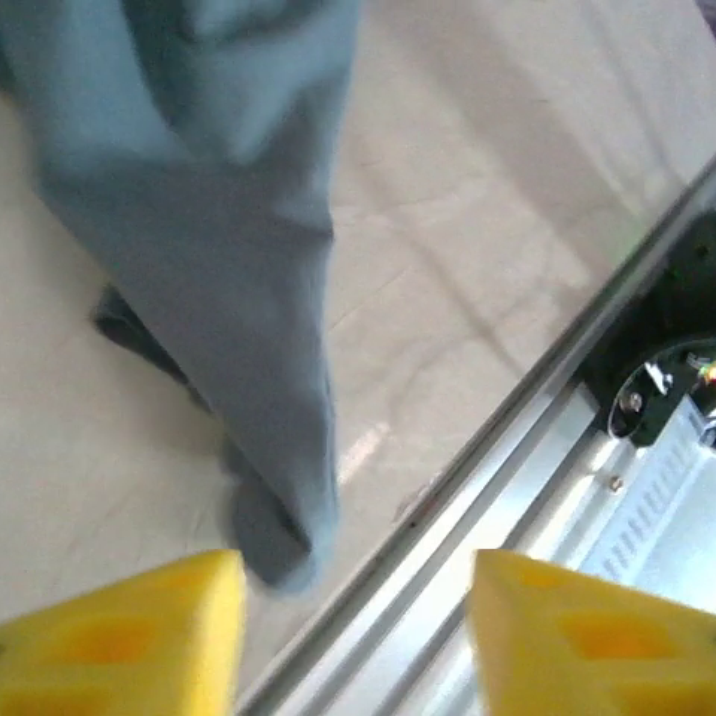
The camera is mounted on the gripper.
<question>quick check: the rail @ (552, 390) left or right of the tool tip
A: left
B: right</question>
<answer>B: right</answer>
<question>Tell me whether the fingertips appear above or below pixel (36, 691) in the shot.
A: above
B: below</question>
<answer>A: above</answer>
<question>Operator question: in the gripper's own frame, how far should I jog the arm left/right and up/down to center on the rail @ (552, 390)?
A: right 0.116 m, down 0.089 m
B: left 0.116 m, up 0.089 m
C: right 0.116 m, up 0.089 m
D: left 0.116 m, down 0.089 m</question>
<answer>A: right 0.116 m, down 0.089 m</answer>
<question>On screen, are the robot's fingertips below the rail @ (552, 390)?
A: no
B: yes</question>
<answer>B: yes</answer>
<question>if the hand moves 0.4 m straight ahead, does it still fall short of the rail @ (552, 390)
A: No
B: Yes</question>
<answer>A: No</answer>
